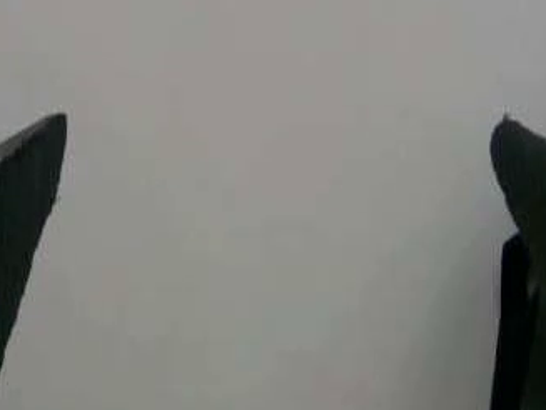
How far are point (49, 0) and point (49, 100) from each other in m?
0.070

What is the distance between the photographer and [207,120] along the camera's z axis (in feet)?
1.613

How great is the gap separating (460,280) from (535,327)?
0.066 m

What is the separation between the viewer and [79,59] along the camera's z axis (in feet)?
1.593

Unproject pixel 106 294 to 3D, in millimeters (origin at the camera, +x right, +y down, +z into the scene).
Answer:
(-158, 63, 511)

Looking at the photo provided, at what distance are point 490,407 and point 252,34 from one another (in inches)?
13.02

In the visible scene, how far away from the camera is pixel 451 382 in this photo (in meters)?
0.517

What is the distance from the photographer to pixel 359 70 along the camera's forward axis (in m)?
0.486

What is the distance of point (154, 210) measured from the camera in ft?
1.645

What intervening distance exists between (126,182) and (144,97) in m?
0.062

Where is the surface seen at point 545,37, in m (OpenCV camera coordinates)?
(0.237, -0.111, 0.482)

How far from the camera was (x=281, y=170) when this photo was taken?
0.497 m

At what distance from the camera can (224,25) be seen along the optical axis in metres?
0.482

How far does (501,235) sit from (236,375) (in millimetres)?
258

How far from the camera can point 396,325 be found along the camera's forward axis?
51.1 cm

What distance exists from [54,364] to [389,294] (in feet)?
1.050

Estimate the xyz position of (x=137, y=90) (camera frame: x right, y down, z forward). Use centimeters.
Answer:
(-12.4, -7.9, 48.9)

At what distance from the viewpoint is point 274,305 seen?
0.511 meters
